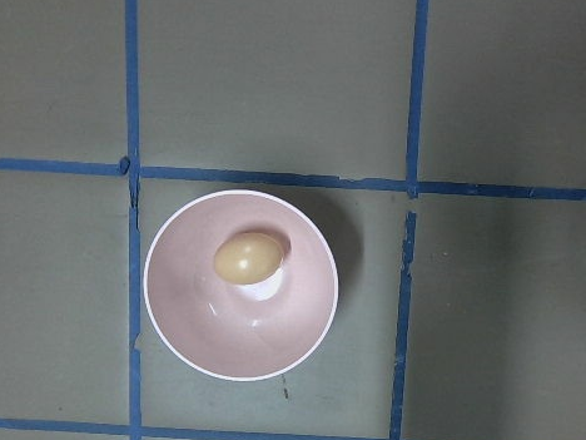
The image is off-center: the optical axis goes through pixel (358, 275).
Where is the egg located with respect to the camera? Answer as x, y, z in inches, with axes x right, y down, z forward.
(-3.6, -0.5, 18.5)
